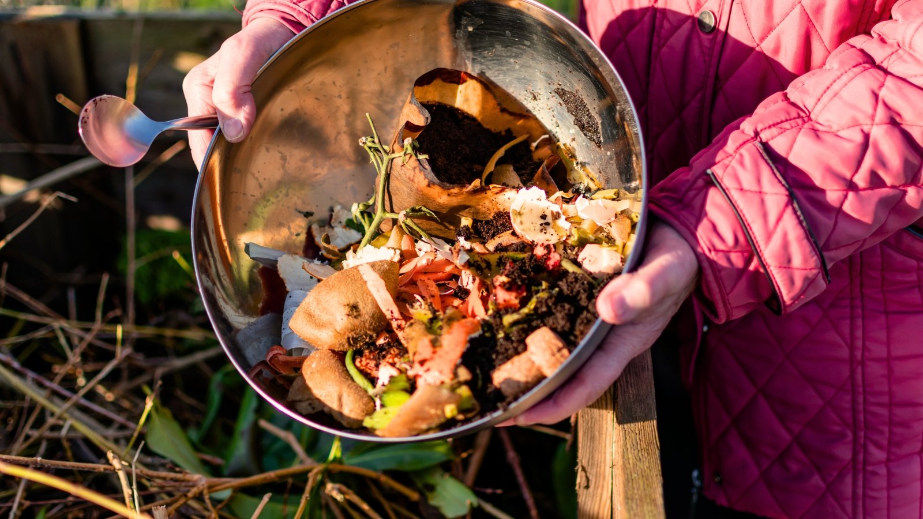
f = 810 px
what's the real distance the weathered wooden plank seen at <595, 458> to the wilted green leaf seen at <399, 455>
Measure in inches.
That's roughly 7.4 inches.

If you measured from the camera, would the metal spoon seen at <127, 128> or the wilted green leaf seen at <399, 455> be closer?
I'd say the metal spoon.

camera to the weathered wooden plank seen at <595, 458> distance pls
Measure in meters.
Looks like 0.446 meters.

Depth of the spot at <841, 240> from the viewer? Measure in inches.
15.3 inches or so.

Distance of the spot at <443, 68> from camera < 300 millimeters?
no

